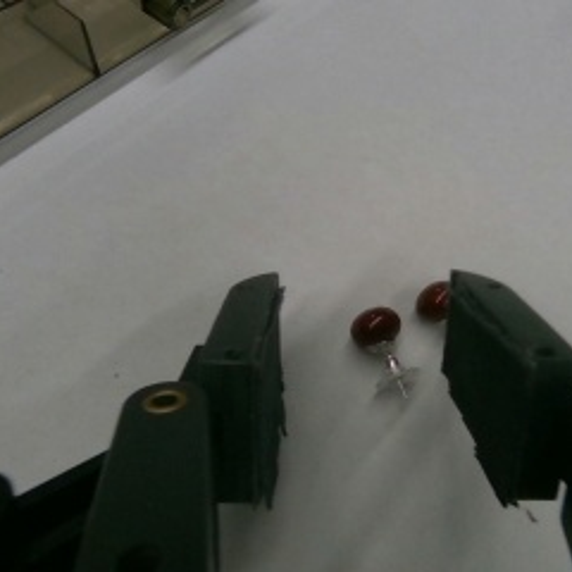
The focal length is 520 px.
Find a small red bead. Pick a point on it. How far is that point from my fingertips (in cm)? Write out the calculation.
Where the fingertips would meet: at (354, 320), depth ≈ 11.4 cm
Small red bead: at (377, 322), depth ≈ 11.6 cm
Forward = object depth - fingertip depth = 11.6 - 11.4 = 0.2 cm
Right of the fingertips ≈ 0.5 cm
Down from the fingertips ≈ 0.1 cm
Straight-line distance = √(forward² + right² + down²) = √(0.2² + 0.5² + 0.1²) = 0.5 cm
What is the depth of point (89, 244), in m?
0.13
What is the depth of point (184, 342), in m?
0.12
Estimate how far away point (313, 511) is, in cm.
10.4
